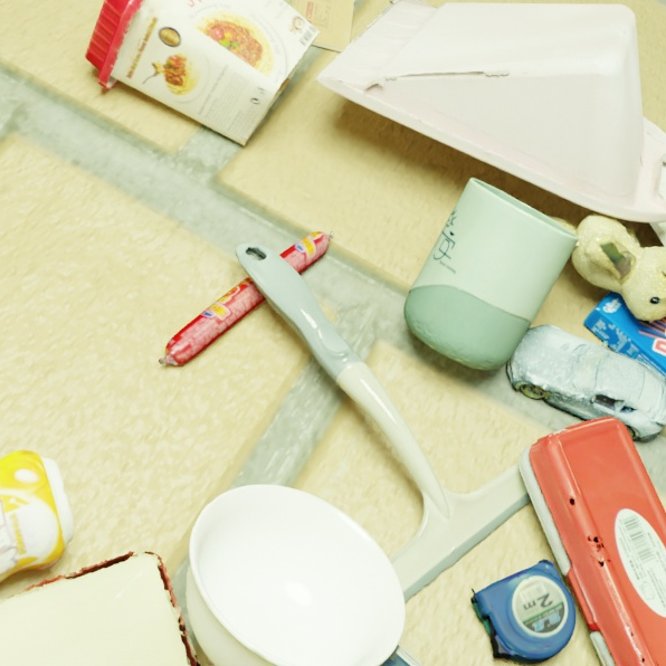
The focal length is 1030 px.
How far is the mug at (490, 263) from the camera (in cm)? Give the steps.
Endpoints: (526, 203), (445, 357)
Actual span: about 11.7 cm
Span in the image = sqrt((526 - 445)^2 + (357 - 203)^2) = 174 px
Distance = focal length * actual span / span in the image = 1030 * 11.7 / 174 = 69.3 cm
